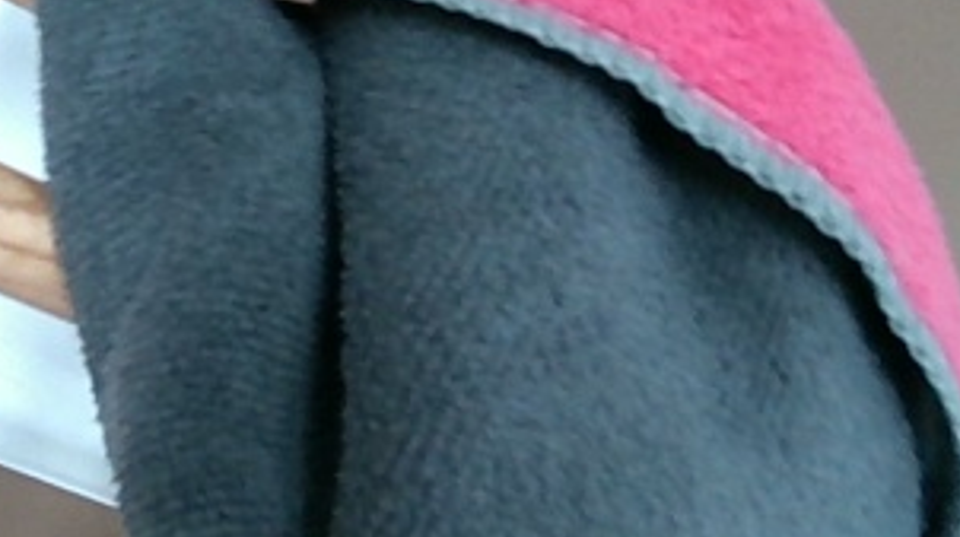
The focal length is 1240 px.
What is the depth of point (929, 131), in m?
0.372
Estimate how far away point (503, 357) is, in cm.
10.8
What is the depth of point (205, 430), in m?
0.110
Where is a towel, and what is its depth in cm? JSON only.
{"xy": [526, 328], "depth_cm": 10.9}
